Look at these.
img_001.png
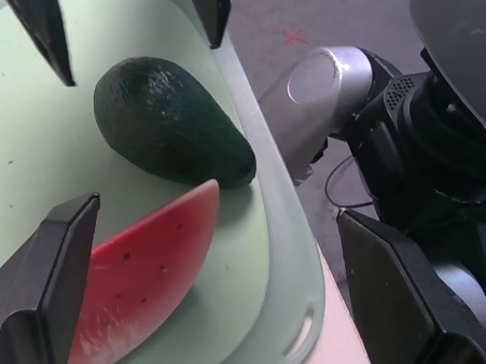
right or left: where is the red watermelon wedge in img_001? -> left
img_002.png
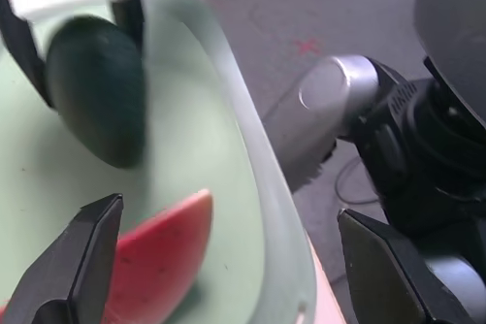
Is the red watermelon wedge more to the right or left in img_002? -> left
